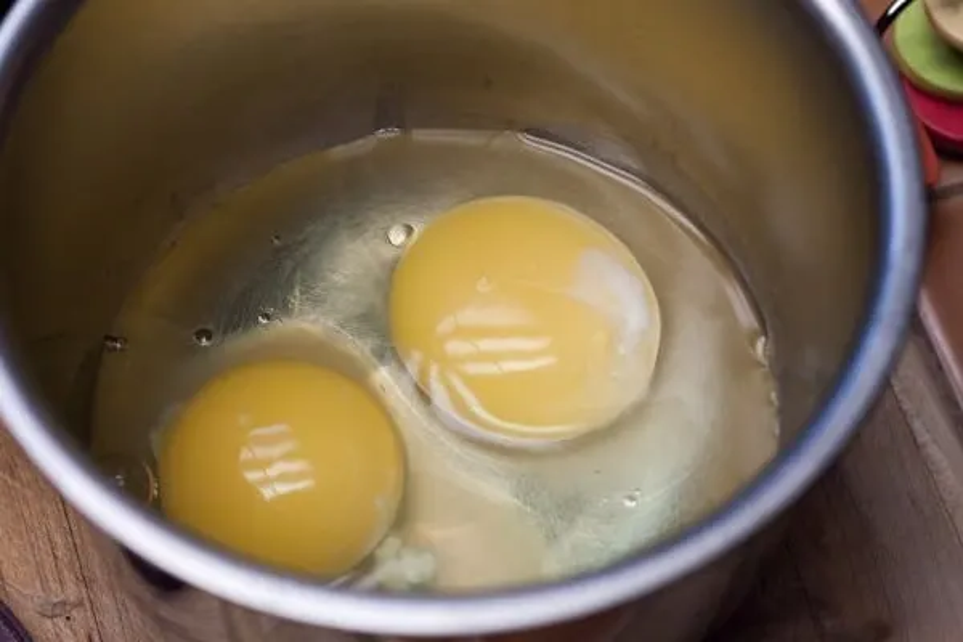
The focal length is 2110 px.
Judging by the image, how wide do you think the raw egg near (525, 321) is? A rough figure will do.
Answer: approx. 4 cm
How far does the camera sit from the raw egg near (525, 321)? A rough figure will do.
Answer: approx. 31 cm
